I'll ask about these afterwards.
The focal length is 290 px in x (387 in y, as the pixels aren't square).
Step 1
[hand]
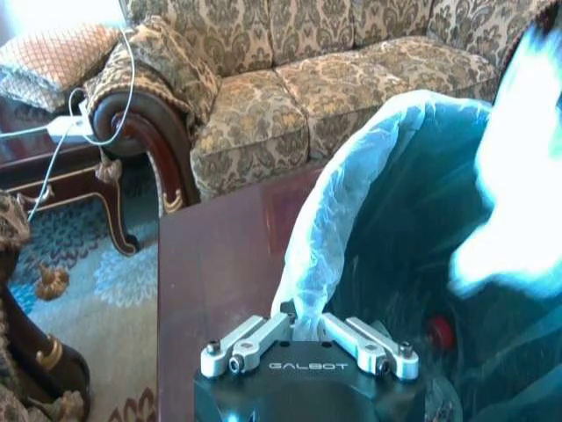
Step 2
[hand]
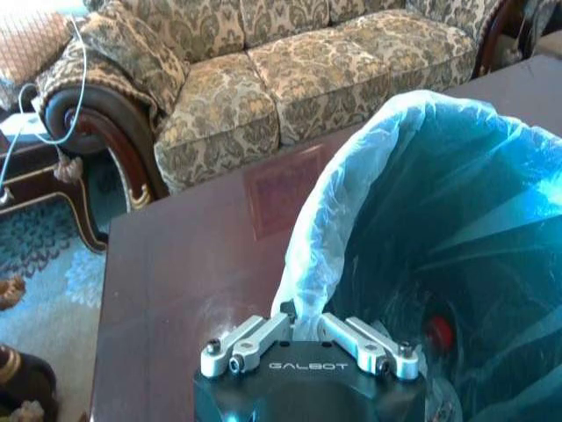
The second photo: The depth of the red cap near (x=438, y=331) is 0.32 meters.
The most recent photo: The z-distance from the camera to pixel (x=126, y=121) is 1.09 meters.
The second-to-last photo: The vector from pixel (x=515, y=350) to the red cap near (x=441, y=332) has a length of 0.06 meters.
